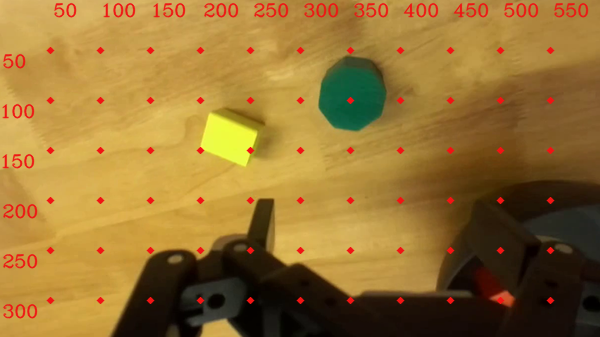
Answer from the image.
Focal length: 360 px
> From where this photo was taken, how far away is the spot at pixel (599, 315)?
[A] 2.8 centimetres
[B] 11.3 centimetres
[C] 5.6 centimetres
B
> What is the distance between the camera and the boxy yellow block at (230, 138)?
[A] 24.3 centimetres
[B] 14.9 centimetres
A
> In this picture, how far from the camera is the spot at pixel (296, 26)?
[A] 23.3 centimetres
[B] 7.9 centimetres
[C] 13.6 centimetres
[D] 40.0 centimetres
A
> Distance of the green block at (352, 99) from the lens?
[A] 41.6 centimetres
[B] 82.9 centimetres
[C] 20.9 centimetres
C
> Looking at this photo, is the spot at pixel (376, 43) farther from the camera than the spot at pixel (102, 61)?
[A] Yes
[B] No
B
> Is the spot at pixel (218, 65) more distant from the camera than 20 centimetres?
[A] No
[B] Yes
B
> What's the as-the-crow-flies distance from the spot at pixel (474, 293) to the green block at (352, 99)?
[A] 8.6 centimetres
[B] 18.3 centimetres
B
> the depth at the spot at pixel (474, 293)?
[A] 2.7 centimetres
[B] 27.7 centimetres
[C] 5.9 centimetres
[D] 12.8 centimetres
B
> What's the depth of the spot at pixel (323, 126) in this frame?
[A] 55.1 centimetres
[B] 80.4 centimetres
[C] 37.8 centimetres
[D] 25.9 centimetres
D
